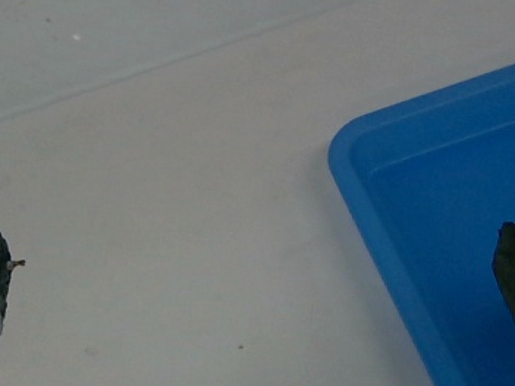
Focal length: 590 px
Q1. How much reach is still needed along the approach axis to get level with the shallow blue tray?
A1. 236 mm

Q2. Identify whether the shallow blue tray is left or right of the gripper in the image.
A2. right

